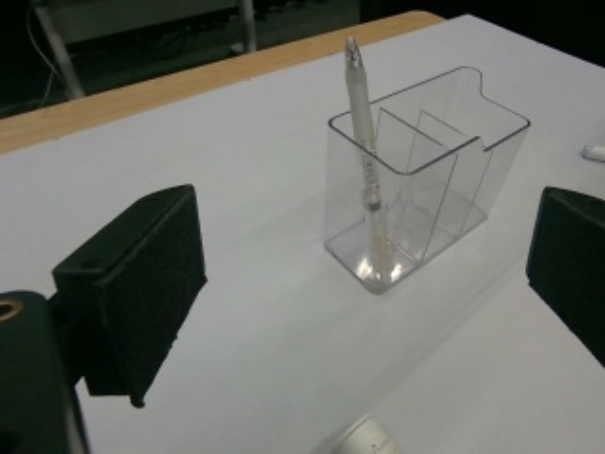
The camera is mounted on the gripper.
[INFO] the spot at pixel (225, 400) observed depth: 9 inches
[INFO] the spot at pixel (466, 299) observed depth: 10 inches
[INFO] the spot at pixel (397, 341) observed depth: 10 inches
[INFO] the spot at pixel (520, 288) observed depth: 11 inches
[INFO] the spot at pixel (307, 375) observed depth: 9 inches
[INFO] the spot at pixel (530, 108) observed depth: 17 inches
